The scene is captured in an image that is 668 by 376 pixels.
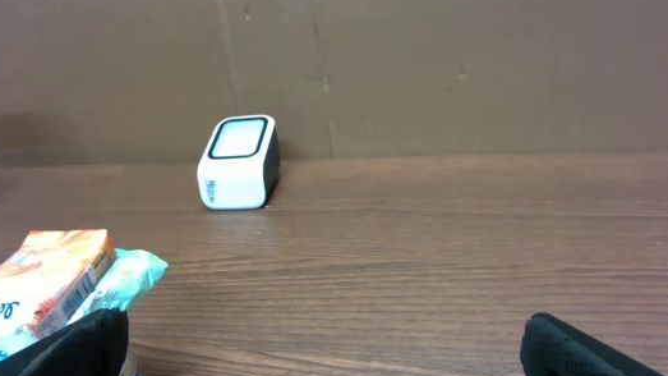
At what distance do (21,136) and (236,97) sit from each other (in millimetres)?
496

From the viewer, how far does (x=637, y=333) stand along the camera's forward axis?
0.302m

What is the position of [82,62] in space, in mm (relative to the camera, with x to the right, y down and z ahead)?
(-428, -214, 687)

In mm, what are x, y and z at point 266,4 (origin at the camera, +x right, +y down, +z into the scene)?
(-95, -257, 572)

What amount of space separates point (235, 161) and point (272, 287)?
7.58 inches

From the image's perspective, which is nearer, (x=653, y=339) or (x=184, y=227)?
(x=653, y=339)

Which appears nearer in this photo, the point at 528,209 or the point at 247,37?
the point at 528,209

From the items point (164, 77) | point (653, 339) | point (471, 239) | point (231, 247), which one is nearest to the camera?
point (653, 339)

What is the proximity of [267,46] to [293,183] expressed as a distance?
0.204 metres

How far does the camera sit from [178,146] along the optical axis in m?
0.719

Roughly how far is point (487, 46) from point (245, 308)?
0.436 metres

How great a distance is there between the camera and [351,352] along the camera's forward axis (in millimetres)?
316

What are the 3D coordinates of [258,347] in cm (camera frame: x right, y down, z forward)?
(-6.0, 12.7, 33.0)

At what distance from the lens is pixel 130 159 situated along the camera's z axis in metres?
0.759

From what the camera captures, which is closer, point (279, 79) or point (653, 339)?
point (653, 339)

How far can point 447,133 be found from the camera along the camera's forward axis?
601 millimetres

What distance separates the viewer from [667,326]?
304mm

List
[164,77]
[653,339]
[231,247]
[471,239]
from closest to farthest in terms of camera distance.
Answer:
[653,339] → [471,239] → [231,247] → [164,77]

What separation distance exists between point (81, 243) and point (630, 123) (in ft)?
2.060

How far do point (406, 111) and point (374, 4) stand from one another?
0.502 feet

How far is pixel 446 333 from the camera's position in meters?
0.322

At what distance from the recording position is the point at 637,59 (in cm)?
50.8

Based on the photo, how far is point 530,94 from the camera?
55.3 centimetres
